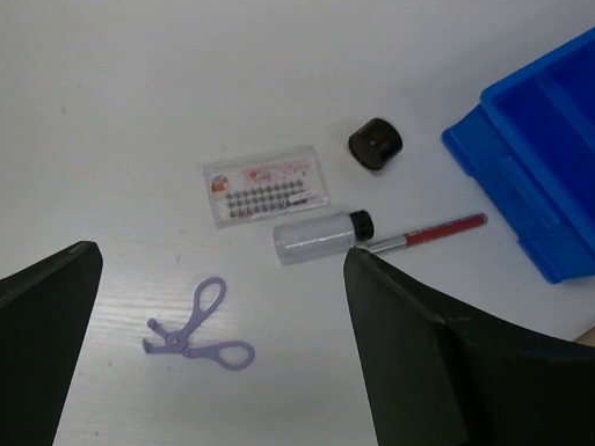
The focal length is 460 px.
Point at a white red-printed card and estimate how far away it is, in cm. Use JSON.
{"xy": [267, 191], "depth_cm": 45.9}
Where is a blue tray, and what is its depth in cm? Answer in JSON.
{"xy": [516, 188], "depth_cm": 43.2}
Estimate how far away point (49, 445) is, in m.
0.11
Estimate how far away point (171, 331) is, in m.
0.41
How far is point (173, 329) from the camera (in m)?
0.41
